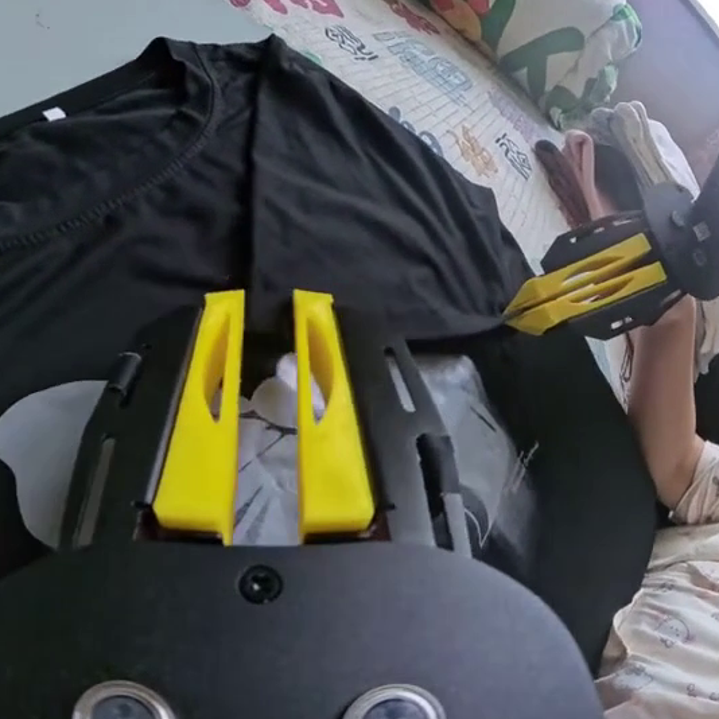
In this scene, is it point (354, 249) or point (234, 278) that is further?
point (354, 249)

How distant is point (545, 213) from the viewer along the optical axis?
391 millimetres

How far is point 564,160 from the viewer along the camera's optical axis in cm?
43.2

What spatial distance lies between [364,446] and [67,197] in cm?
17.0

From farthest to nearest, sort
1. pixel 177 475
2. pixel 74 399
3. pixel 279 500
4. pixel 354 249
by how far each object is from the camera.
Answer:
pixel 354 249 → pixel 279 500 → pixel 74 399 → pixel 177 475

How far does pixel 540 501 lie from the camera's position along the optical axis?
0.236 meters

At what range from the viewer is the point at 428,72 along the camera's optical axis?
0.384 meters

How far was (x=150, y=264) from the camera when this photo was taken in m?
0.146

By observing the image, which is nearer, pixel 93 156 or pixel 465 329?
pixel 93 156

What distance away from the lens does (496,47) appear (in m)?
0.528

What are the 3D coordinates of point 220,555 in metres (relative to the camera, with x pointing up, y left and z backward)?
(-0.031, 0.020, -0.053)

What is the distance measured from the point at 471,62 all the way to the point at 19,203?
67.0cm

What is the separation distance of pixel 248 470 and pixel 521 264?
262 mm

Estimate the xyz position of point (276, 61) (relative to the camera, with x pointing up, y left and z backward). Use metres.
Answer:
(0.215, 0.050, -0.213)

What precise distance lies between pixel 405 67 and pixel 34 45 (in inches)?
15.15

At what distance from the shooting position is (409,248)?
0.232 metres

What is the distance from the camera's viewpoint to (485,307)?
25.4 cm

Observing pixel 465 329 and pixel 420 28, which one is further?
pixel 420 28

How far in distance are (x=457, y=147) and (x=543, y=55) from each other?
1.362ft

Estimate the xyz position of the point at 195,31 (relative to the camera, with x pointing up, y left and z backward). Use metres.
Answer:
(0.263, 0.120, -0.206)

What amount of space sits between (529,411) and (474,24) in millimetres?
694

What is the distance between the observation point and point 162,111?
164 millimetres

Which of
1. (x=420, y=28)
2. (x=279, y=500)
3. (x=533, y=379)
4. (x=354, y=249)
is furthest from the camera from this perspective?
(x=420, y=28)
